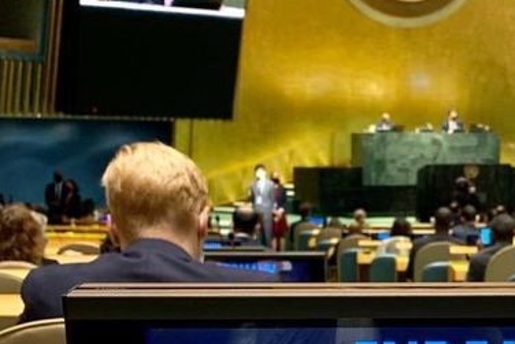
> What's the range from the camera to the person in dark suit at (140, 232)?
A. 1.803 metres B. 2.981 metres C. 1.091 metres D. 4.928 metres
B
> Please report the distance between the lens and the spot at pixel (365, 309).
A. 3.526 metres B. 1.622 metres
B
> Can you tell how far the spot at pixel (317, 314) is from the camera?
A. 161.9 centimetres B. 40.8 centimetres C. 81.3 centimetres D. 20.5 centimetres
A
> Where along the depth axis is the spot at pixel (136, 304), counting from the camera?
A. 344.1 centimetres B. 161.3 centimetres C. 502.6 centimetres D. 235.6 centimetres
B
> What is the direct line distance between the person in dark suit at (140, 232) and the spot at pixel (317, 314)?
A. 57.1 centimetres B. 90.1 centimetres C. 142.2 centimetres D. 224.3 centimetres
C
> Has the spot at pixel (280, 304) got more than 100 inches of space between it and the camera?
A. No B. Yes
A
